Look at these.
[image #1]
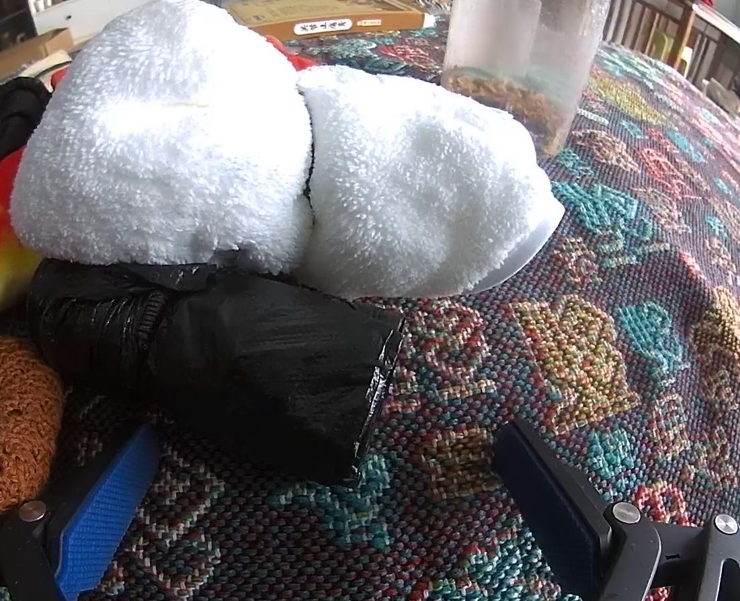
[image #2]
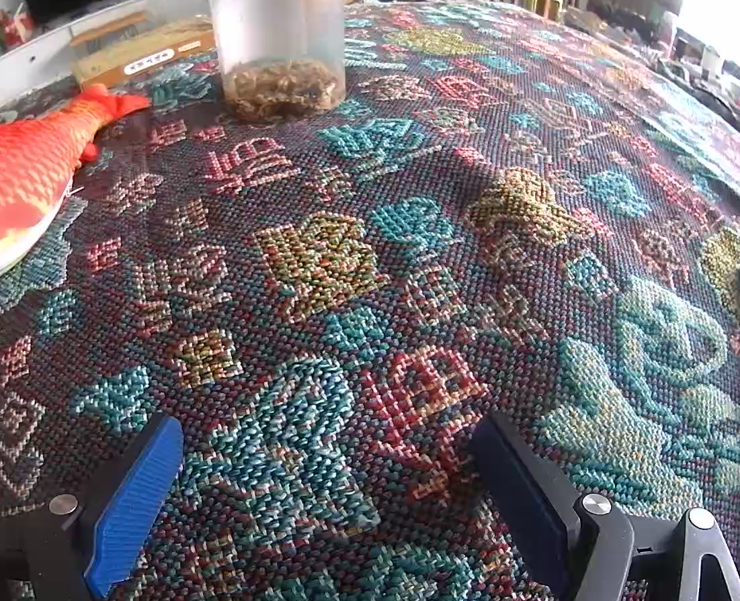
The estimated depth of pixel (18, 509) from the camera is 4 inches.
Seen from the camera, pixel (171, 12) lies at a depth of 75 inches.
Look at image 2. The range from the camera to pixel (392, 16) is 17 inches.
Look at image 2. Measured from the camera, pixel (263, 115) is 9 inches away.
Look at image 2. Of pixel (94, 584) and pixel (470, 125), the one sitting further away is pixel (470, 125).
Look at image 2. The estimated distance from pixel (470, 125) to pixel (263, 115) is 5 inches.
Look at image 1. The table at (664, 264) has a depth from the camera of 7 inches.
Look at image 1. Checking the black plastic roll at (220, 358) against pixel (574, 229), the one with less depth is the black plastic roll at (220, 358).
